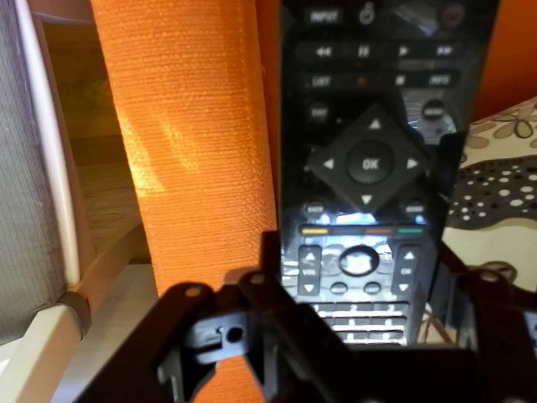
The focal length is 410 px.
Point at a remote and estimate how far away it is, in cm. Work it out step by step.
Location: (370, 134)
Edges: (281, 172), (456, 172)
Apparent size = 456 - 281 = 175 px
Actual size: about 5.5 cm
Distance = focal length * actual size / apparent size = 410 * 5.5 / 175 = 12.9 cm
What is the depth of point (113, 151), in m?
0.911
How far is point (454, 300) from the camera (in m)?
0.130
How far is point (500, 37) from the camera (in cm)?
40.8
